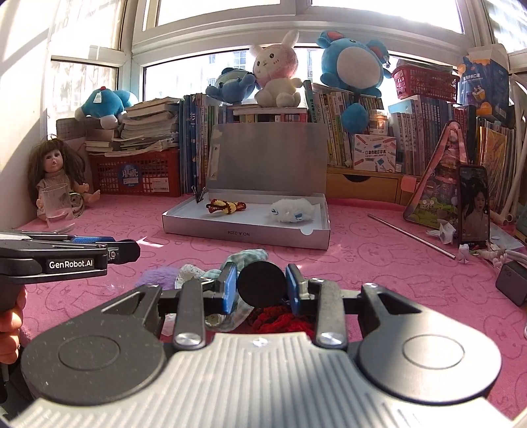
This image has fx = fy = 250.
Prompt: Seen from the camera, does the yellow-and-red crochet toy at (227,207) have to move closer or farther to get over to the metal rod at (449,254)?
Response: Closer

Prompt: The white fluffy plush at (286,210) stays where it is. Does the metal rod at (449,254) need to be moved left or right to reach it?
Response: Left

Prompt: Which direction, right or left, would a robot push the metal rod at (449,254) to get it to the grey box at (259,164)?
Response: Left

